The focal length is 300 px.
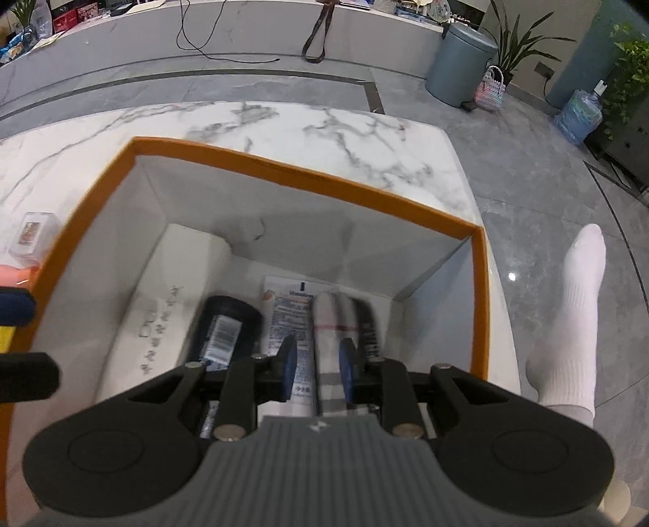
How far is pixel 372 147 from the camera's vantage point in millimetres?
329

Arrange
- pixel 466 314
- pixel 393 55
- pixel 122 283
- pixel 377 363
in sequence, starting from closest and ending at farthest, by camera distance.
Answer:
1. pixel 377 363
2. pixel 466 314
3. pixel 122 283
4. pixel 393 55

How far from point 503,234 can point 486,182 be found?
228mm

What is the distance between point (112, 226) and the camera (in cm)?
14.8

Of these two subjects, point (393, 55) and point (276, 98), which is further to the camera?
point (393, 55)

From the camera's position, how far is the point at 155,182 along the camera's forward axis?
16.9cm

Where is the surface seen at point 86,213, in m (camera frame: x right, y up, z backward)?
(-0.124, 0.032, -0.123)

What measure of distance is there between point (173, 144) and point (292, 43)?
1.398m

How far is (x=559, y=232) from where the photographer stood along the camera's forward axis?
0.927 metres

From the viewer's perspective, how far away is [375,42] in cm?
110.9

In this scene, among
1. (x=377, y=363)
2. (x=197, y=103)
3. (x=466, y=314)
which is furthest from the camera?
(x=197, y=103)

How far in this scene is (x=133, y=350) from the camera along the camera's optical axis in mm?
171

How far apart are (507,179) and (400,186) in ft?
3.224

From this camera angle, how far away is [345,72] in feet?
3.793

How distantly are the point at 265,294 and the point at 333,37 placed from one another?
140.4cm

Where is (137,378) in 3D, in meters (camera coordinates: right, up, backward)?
(-0.119, -0.069, -0.163)

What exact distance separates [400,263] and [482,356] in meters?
0.086

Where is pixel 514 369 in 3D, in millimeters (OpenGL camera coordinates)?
(181, -91, -234)

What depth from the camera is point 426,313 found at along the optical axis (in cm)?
19.3

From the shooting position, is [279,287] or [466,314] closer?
[466,314]

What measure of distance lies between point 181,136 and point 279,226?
8.52 inches

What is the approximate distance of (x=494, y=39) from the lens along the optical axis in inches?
42.41
